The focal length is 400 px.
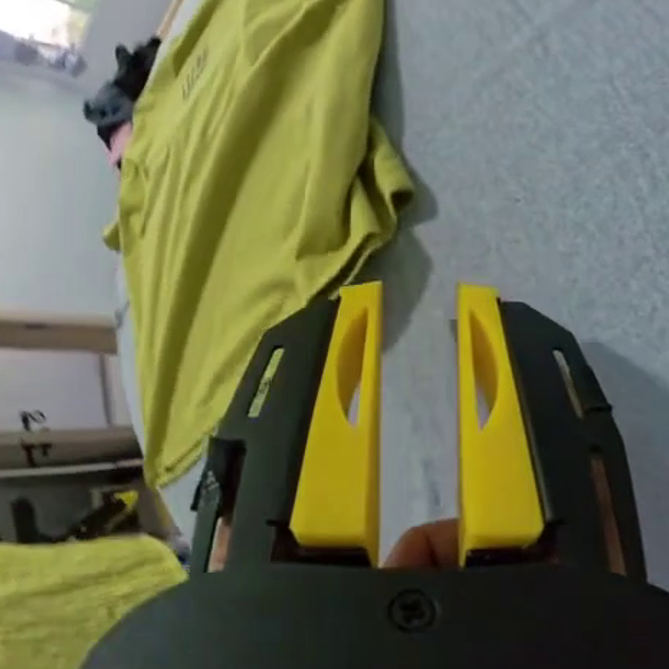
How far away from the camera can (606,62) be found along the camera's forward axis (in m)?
0.169

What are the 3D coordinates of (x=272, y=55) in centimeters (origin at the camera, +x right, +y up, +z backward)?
(-8.7, 32.0, -40.3)

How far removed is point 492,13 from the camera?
0.227 metres

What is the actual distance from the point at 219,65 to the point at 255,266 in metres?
0.436

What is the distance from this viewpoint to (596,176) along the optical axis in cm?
18.1

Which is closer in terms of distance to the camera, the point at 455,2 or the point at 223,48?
the point at 455,2

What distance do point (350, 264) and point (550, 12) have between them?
248 millimetres

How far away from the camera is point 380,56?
316 millimetres

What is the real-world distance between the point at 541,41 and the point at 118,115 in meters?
3.187

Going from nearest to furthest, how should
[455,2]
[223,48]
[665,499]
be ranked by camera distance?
[665,499] < [455,2] < [223,48]

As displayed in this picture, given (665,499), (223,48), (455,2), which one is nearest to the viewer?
(665,499)

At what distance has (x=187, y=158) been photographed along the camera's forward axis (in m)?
0.659

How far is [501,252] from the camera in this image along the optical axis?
9.00 inches

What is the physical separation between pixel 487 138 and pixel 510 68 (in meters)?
0.057

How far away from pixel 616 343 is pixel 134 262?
1.002m

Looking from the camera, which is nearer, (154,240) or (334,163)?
(334,163)

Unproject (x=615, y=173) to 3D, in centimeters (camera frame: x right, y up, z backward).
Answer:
(15.2, 9.0, -17.3)

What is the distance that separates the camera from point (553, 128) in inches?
7.83

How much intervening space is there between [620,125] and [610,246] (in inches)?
2.91

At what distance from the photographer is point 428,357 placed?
0.272 metres

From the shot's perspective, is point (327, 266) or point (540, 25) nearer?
point (540, 25)

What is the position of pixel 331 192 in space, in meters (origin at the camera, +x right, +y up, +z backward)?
(-0.005, 0.117, -0.319)

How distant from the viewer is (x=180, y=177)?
0.699 metres
